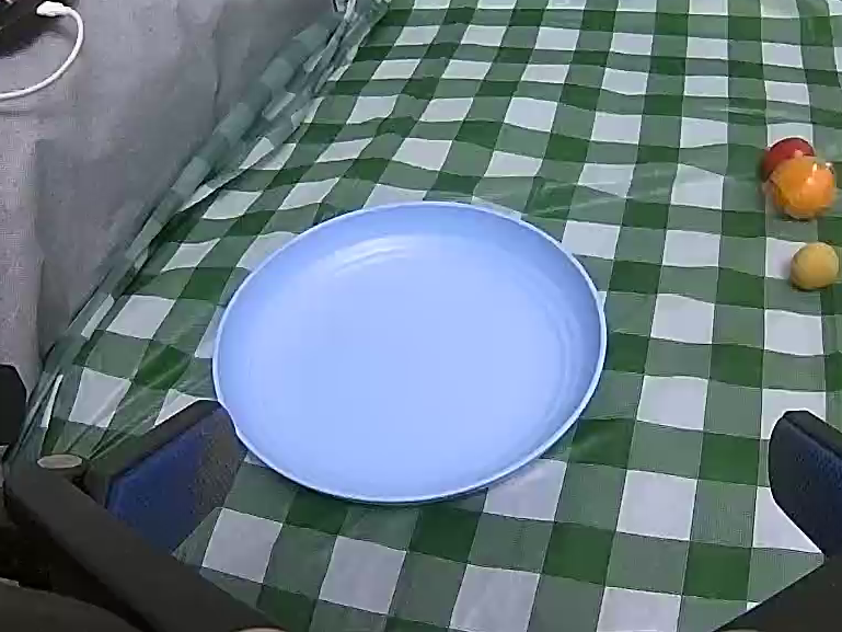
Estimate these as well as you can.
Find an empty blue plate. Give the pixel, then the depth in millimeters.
(248,364), 403 millimetres
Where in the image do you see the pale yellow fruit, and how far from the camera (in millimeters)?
(814,267), 433 millimetres
